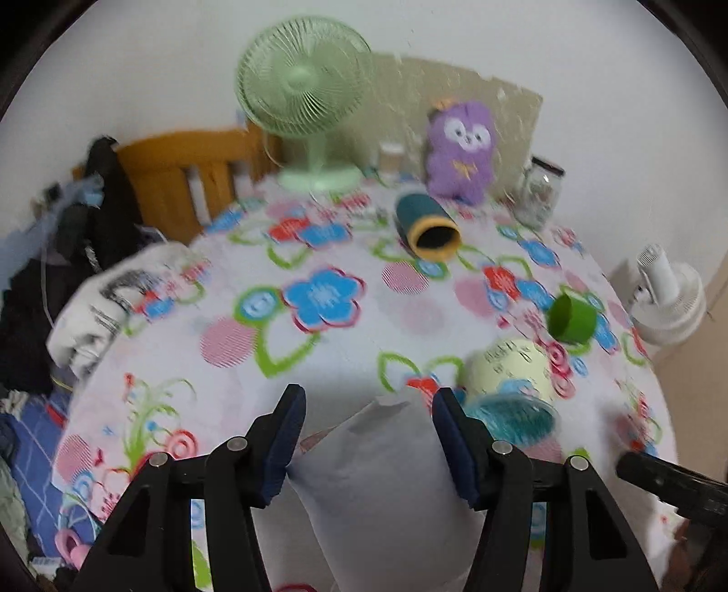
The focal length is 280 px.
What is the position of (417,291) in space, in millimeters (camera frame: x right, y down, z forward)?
(56, -29, 302)

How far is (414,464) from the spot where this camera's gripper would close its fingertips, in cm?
4.7

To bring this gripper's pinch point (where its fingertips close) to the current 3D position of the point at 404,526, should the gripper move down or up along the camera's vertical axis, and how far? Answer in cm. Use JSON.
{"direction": "down", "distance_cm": 3.6}

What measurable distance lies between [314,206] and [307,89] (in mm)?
196

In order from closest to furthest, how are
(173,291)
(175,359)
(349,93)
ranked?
1. (175,359)
2. (173,291)
3. (349,93)

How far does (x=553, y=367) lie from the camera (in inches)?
9.59

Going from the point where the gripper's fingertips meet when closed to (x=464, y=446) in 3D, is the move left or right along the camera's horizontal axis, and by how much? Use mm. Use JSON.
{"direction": "right", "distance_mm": 31}

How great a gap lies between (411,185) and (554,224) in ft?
1.156

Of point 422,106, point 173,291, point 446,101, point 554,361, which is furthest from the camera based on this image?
point 422,106

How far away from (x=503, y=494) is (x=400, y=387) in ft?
0.550

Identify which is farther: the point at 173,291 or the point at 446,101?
the point at 446,101

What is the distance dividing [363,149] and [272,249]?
1.235 feet

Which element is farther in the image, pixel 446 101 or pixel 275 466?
pixel 446 101

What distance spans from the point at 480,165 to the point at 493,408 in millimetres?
451

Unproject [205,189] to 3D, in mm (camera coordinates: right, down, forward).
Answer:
(-438, -349, 610)

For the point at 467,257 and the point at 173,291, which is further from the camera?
the point at 467,257

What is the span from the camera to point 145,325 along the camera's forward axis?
0.767ft

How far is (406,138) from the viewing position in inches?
20.31

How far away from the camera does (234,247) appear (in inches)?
13.27

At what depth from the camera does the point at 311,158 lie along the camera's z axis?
18.57 inches

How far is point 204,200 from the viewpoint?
657 millimetres

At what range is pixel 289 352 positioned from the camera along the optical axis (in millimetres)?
236

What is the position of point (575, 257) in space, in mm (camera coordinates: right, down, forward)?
(407, -119, 426)

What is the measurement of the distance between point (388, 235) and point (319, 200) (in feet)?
0.503

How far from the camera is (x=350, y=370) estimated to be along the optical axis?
0.229 metres

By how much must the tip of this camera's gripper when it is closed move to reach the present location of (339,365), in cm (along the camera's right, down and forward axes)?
(-2.3, 0.5, 10.1)

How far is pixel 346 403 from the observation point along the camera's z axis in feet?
0.686
